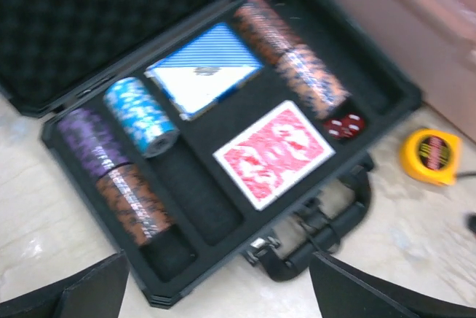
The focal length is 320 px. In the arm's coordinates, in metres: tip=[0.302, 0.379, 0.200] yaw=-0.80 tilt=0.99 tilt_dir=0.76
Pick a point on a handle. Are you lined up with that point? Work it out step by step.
Handle: at (324, 233)
Where the gripper would land if lowered vertically: (217, 260)
Error right in the image ~ 0.107 m
Error up in the image ~ 0.024 m
Image right, in the arm's axes = (cos(yaw), sin(yaw)) = (cos(-0.80), sin(-0.80)) = (0.697, -0.717)
Image up, in the arm's axes = (-sin(yaw), cos(yaw)) = (0.717, 0.697)
Move = error right * image right + error up * image up = 0.107 * (0.697, -0.717) + 0.024 * (0.717, 0.697) = (0.092, -0.060) m
Target = tip + move = (0.302, 0.379) + (0.092, -0.060) = (0.394, 0.319) m
Distance to move = sqrt(0.092**2 + (-0.060)**2) = 0.110 m
Lined up (within 0.02 m)? 0.110 >= 0.02, so no
